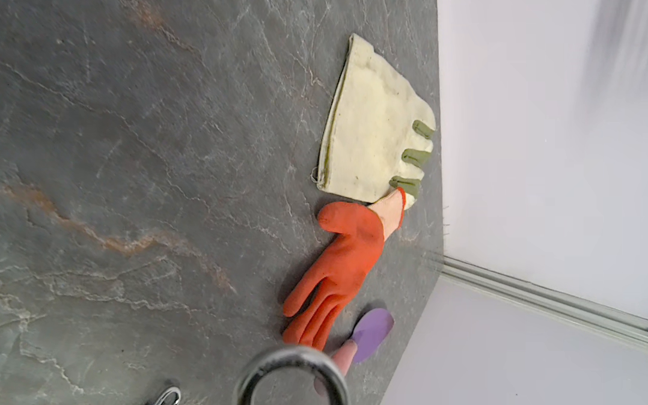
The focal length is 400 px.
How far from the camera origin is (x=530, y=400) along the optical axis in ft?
2.360

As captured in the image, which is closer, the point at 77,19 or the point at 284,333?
the point at 77,19

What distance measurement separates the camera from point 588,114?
1.852ft

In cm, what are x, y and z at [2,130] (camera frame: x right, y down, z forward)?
(-13.3, -2.8, 15.6)

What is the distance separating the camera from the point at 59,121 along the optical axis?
17.4cm

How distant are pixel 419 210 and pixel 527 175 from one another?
179mm

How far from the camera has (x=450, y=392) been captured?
73.9cm

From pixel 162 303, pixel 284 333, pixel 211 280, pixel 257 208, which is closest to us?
pixel 162 303

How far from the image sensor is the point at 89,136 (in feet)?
0.613

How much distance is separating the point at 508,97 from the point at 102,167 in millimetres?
552

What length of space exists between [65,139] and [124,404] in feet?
0.513

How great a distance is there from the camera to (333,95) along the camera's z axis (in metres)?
0.363

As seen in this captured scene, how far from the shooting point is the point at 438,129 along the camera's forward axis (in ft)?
2.118

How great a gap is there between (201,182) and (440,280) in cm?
72.6

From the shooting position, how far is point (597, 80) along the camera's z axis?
532 millimetres

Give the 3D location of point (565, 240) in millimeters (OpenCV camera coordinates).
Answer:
(401, 63, 725)

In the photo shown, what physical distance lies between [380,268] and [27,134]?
45.7cm

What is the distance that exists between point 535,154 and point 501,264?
27.9cm

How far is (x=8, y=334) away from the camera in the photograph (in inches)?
6.75

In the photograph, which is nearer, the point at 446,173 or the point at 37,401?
the point at 37,401

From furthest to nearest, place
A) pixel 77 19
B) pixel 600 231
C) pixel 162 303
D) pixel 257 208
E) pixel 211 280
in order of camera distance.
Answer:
pixel 600 231
pixel 257 208
pixel 211 280
pixel 162 303
pixel 77 19

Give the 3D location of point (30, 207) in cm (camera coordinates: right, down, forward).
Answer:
(-13.3, 0.2, 17.0)

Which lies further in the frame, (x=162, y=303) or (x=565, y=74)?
(x=565, y=74)
